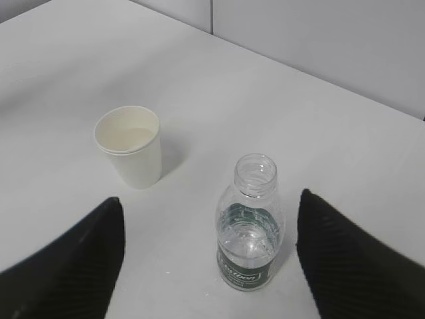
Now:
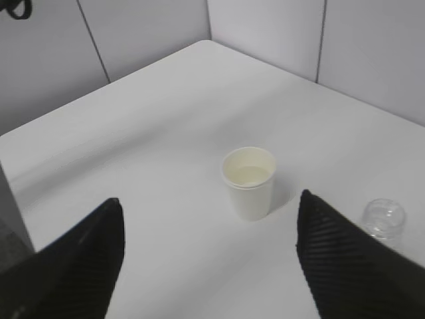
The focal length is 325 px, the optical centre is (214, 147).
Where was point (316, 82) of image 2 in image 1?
[211, 33]
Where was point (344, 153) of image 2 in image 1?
[239, 108]
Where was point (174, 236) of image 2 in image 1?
[50, 218]
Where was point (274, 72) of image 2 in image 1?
[168, 23]
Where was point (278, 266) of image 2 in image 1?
[170, 234]
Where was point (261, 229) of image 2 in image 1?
[153, 197]
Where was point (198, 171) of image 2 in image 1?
[80, 139]
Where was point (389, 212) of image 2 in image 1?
[261, 167]
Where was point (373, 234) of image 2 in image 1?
[245, 193]
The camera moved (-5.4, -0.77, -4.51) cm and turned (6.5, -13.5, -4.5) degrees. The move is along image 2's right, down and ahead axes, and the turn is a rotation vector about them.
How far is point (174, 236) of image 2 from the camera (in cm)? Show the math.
Match in image 1: (50, 218)
Lens distortion: small
With the camera's turn undone = (50, 218) rotated by (-6.5, 13.5, 4.5) degrees = (128, 240)
Disparity in x = 128 − 174 = -46 px
Pixels from centre = 128 − 214 = -86 px
Depth = (focal length × move right − pixels from centre × move ahead) / disparity = (325 × (-5.4) − (-86) × (-4.51)) / (-46) = (-1755 − 387.86) / (-46) = -2142.86 / (-46) = 46.6 cm
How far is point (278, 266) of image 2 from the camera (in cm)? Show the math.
Match in image 1: (170, 234)
Lens distortion: small
With the camera's turn undone = (170, 234) rotated by (-6.5, 13.5, 4.5) degrees = (238, 273)
Disparity in x = 238 − 278 = -40 px
Pixels from centre = 238 − 214 = 24 px
Depth = (focal length × move right − pixels from centre × move ahead) / disparity = (325 × (-5.4) − 24 × (-4.51)) / (-40) = (-1755 − (-108.24)) / (-40) = -1646.76 / (-40) = 41.2 cm
